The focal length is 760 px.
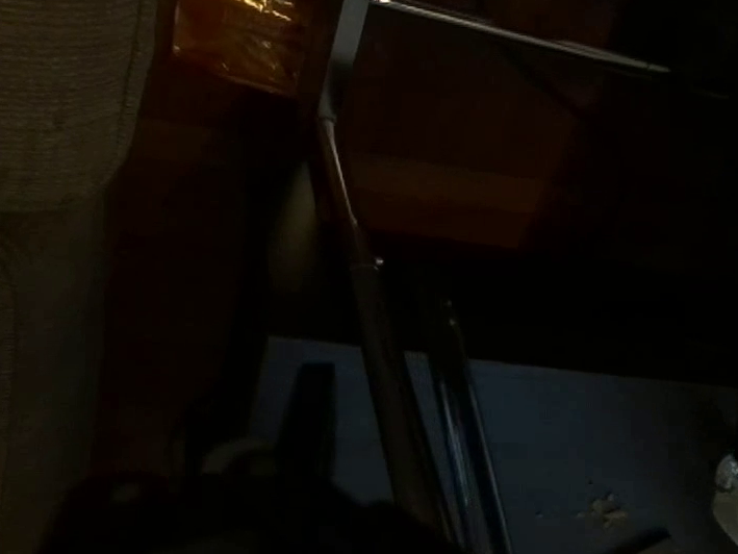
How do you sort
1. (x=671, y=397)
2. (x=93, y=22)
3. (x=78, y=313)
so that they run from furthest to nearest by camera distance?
(x=671, y=397), (x=78, y=313), (x=93, y=22)

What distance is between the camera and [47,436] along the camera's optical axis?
49.9 centimetres

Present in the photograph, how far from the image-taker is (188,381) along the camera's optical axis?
105.8 centimetres

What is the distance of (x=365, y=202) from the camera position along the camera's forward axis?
3.095 ft

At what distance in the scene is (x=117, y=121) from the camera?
39.4 cm

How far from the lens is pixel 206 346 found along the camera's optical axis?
1.030m

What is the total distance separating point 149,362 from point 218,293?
0.473ft

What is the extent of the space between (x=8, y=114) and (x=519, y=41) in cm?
53.2

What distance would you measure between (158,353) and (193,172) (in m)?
0.270

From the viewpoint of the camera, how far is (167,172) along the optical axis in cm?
88.8

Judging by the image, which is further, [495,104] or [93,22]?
[495,104]

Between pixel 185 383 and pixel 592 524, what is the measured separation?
0.614m

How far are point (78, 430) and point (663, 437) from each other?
450 millimetres

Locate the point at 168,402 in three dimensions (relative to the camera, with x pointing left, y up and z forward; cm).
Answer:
(28.1, -17.6, 107.3)

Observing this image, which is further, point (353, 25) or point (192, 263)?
point (192, 263)

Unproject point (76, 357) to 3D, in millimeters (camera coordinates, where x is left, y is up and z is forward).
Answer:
(193, -54, 511)

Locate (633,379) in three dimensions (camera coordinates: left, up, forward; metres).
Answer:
(-0.197, -0.077, 0.562)

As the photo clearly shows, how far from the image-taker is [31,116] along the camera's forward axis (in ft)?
1.197

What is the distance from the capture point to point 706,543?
67.6 cm

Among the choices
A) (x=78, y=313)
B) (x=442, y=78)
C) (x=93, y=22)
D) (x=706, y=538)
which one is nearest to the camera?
(x=93, y=22)

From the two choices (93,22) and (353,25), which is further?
(353,25)

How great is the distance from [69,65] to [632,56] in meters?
0.614

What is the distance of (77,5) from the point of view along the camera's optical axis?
343mm
